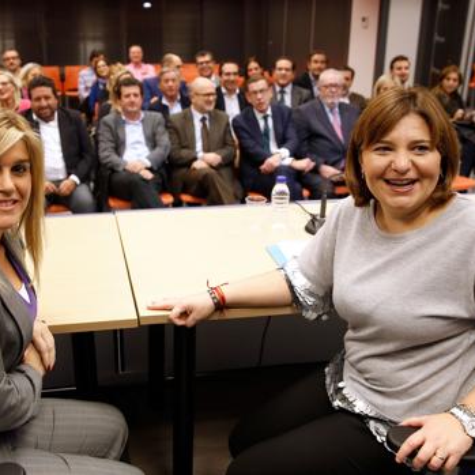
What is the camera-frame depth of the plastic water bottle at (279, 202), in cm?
259.0
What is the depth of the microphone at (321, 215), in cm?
241.4
